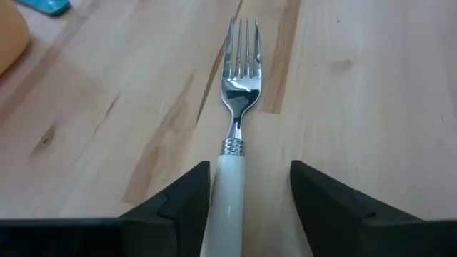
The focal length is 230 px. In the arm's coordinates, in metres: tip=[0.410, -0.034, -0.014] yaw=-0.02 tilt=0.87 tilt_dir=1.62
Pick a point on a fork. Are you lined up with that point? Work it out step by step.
Fork: pixel (241, 86)
Going straight down, the gripper lands at: (251, 170)
Offset right in the image ≈ -0.003 m
Offset up in the image ≈ 0.044 m
Image right, in the arm's axes = (cos(yaw), sin(yaw)) = (cos(-0.02), sin(-0.02)) = (1.000, -0.020)
Image up, in the arm's axes = (-sin(yaw), cos(yaw)) = (0.020, 1.000)
Move = offset right × image right + offset up × image up = -0.003 × (1.000, -0.020) + 0.044 × (0.020, 1.000) = (-0.002, 0.044) m
Target = tip + move = (0.410, -0.034) + (-0.002, 0.044) = (0.408, 0.010) m
Length of the move = √((-0.002)² + 0.044²) = 0.044 m
Lined up (within 0.02 m)? 0.044 ≥ 0.02, so no
